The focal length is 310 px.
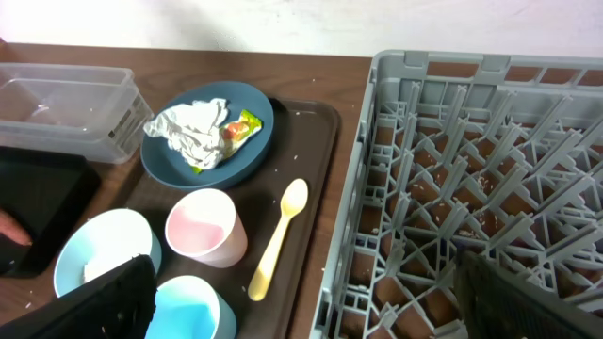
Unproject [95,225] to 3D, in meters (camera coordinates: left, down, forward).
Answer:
(0.255, 0.073, 0.382)

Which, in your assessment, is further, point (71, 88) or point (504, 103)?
point (71, 88)

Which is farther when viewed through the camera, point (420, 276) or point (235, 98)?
point (235, 98)

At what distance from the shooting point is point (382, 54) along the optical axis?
15.93 inches

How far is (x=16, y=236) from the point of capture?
42.5 cm

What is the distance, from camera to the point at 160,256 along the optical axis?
1.268 feet

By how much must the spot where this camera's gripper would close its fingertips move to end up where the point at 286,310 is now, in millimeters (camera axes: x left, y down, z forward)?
(13, 121, 239)

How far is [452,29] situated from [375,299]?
421 mm

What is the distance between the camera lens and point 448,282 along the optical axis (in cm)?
31.9

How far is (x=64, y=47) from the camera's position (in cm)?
75.0

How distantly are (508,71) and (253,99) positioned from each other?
35.1 cm

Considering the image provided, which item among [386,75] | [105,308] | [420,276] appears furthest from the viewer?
[386,75]

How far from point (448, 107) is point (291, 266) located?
1.028 ft

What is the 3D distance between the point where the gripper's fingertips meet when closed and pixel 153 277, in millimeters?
46

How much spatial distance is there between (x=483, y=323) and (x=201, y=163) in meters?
0.404

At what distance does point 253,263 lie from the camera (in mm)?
372

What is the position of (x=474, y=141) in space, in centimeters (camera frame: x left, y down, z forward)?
(-23.7, -3.5, 40.9)

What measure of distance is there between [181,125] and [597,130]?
55.1 centimetres

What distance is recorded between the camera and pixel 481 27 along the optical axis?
0.463m

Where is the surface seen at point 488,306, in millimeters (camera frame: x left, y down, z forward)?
(-50, 37, 80)

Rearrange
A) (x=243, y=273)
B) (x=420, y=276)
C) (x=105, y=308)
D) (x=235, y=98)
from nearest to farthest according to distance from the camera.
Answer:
1. (x=105, y=308)
2. (x=420, y=276)
3. (x=243, y=273)
4. (x=235, y=98)

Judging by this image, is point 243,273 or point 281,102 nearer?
point 243,273

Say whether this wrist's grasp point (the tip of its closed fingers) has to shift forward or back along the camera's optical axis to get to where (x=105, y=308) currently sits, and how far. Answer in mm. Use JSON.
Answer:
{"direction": "back", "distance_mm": 23}

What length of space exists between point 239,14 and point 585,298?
0.607 metres

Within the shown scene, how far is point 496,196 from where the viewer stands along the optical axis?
347 millimetres

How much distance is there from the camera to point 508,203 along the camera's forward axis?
1.175 feet

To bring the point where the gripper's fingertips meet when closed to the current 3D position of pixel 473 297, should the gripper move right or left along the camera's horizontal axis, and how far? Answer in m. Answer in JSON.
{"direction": "right", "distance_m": 0.050}
